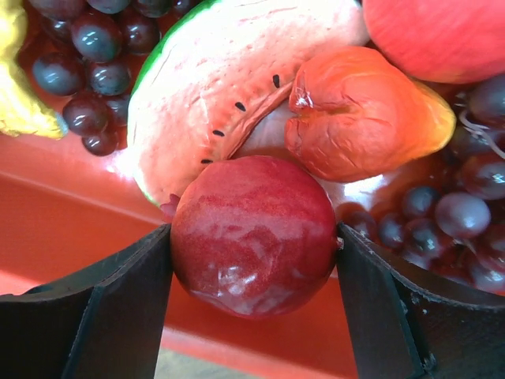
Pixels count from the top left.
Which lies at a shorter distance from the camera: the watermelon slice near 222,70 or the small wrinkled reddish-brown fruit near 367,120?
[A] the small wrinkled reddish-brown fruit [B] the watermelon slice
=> [A]
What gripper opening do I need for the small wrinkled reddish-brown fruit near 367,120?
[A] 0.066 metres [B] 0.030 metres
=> [A]
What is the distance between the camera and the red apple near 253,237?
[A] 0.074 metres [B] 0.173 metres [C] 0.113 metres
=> [C]
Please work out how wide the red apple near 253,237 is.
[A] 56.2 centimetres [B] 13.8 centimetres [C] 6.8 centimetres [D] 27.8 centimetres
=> [C]
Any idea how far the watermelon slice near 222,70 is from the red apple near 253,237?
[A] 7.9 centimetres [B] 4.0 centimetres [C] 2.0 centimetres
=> [A]
